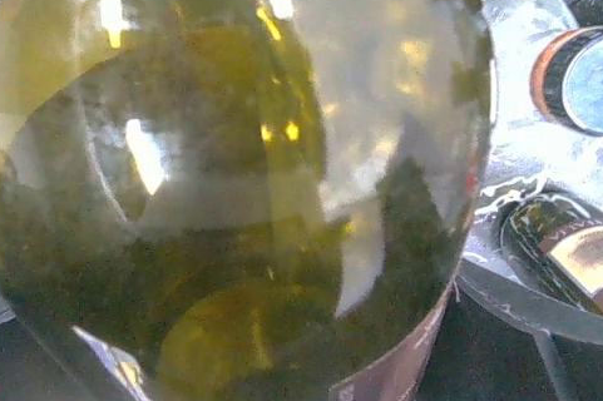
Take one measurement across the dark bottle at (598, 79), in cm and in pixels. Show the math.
Real size ~ 2.8 cm
Edges: (598, 26), (598, 134)
Size in pixels = 134 - 26 = 108 px
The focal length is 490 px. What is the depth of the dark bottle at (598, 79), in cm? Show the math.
Depth = focal length * real size / size in pixels = 490 * 2.8 / 108 = 12.7 cm
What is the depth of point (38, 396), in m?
0.083
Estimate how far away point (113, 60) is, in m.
0.061
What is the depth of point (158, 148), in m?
0.063
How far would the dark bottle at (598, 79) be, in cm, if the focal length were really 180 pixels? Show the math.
Depth = focal length * real size / size in pixels = 180 * 2.8 / 108 = 4.7 cm
